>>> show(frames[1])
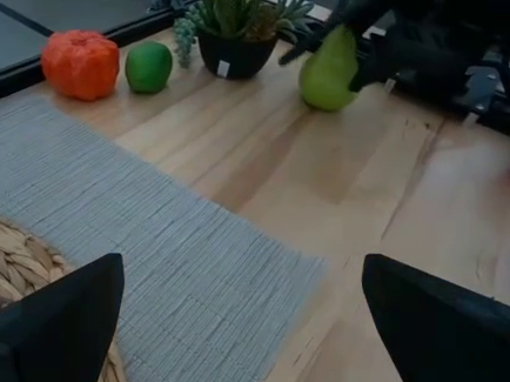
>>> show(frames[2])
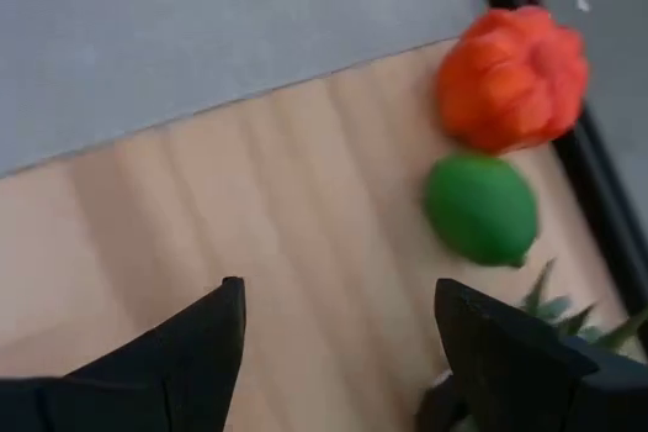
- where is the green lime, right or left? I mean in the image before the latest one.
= left
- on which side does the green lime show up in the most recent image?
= right
